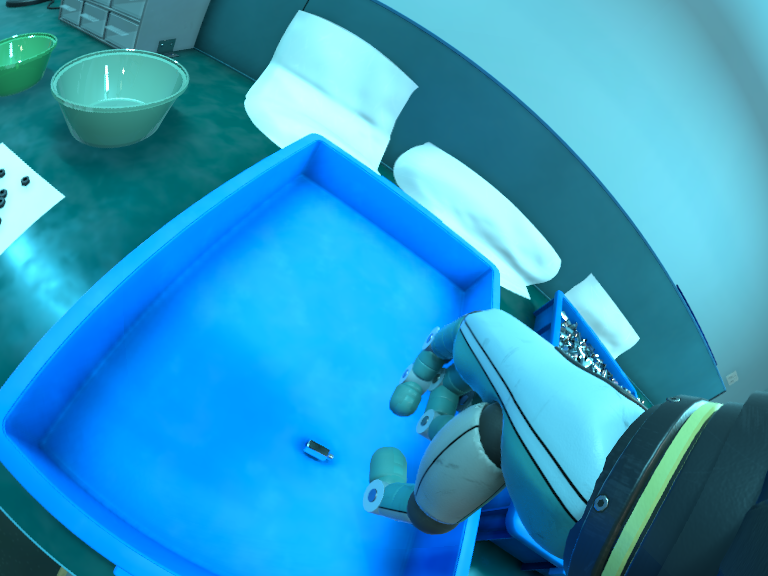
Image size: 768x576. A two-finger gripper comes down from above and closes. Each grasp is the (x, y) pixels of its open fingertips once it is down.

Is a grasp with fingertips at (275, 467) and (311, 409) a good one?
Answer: No

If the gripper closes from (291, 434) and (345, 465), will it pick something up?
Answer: Yes

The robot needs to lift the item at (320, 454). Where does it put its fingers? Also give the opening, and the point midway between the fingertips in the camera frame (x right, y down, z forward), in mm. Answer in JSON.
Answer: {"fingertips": [[305, 471], [327, 435]], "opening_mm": 34, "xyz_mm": [-48, 118, 214]}

